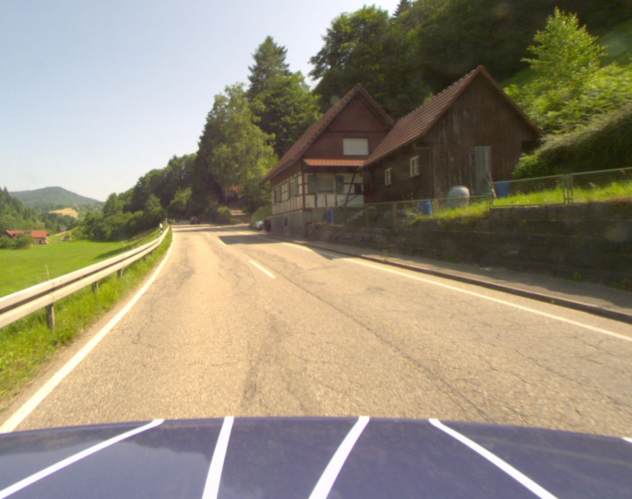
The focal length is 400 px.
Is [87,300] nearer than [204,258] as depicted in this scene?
Yes

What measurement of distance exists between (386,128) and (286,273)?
622 inches

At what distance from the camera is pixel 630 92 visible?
14.9 meters

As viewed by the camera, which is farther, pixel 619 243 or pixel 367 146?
pixel 367 146

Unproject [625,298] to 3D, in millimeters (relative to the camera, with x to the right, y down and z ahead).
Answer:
(4875, 740, 7899)

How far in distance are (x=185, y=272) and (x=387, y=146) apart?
11620 mm

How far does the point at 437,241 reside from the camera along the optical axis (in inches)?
496

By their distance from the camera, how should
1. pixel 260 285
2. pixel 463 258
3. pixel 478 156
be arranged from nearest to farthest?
1. pixel 260 285
2. pixel 463 258
3. pixel 478 156

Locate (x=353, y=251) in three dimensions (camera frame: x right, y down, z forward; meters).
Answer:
(1.28, 0.05, 16.31)

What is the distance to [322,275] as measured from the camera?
11092 millimetres

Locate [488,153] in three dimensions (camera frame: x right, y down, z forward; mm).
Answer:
(5826, -3438, 15556)

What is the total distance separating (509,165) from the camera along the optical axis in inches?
619

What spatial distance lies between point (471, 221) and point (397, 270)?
2.25 m

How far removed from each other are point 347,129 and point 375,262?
13.1m

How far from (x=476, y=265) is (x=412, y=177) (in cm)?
699

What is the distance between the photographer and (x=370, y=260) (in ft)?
44.5

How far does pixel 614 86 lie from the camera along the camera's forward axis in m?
16.9

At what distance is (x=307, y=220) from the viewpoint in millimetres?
23328

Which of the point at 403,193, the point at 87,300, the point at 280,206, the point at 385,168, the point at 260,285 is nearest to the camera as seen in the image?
the point at 87,300

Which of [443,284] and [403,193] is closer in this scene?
[443,284]

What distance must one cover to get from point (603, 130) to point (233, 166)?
5367 cm

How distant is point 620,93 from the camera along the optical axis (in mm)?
16179

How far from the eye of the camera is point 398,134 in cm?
1941
